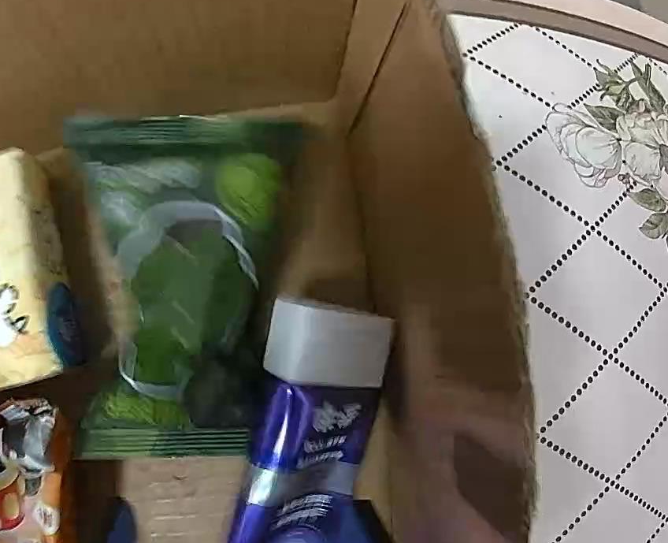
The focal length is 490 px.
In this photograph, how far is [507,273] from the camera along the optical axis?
4.06 inches

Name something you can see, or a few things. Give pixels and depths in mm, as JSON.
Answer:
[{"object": "green packet", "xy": [184, 277], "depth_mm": 152}, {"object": "purple tube", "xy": [302, 474], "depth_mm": 163}]

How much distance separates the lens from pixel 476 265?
0.115 metres

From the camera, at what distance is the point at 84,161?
17.0cm

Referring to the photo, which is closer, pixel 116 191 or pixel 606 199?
pixel 116 191

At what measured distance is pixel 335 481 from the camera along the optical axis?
169 millimetres

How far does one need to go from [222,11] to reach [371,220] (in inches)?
3.84

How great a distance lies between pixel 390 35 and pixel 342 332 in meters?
0.101

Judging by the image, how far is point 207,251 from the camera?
0.517 feet

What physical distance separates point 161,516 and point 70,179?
0.156 metres

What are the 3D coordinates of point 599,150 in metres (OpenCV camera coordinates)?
(0.156, -0.078, 0.248)

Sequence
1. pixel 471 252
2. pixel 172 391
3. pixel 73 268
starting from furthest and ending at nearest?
pixel 73 268
pixel 172 391
pixel 471 252

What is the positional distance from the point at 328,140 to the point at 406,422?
0.402 feet

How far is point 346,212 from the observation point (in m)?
0.207

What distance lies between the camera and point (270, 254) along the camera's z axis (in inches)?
7.83

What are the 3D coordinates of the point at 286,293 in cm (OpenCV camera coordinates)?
(-1.9, 0.9, 19.8)

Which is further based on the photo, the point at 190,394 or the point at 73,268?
the point at 73,268

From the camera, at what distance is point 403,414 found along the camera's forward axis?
0.174 m
